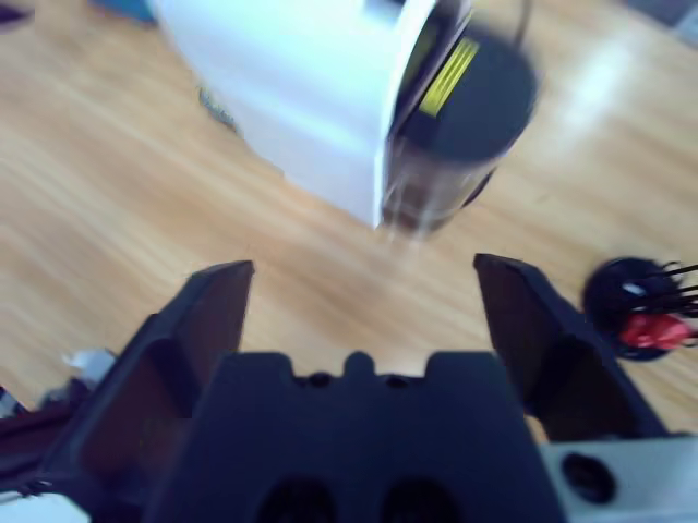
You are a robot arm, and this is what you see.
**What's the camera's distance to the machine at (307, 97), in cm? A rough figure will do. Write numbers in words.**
twenty-one centimetres

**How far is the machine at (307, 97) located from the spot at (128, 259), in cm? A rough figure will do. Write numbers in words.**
thirty centimetres

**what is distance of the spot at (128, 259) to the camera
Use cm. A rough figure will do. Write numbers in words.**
thirty-eight centimetres

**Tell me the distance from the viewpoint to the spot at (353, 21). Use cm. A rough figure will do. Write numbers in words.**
sixteen centimetres

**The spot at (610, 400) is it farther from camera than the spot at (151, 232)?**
no

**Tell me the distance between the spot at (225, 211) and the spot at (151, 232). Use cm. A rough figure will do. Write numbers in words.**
nine centimetres

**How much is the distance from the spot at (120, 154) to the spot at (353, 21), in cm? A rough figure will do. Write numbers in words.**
thirty-seven centimetres

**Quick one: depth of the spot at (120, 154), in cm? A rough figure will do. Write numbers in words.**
forty centimetres

